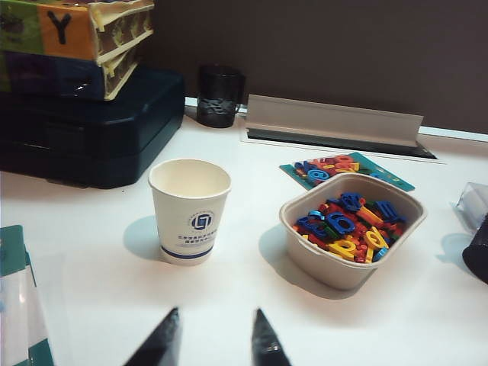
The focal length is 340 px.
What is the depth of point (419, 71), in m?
0.705
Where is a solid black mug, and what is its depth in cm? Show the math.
Pixel: (219, 96)
Edge pixels: (218, 127), (222, 65)
Size in the image = √((222 − 218)² + (127 − 65)²) = 62 px
True size ≈ 11.5 cm
Depth = focal length × true size ÷ size in the image = 340 × 11.5 ÷ 62 = 63.1 cm
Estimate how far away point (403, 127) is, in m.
0.731
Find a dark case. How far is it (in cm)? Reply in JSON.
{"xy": [91, 130], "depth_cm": 38.7}
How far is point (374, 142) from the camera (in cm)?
70.7
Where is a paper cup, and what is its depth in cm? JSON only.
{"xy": [191, 210], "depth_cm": 29.3}
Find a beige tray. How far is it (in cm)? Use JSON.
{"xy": [299, 245], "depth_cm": 33.0}
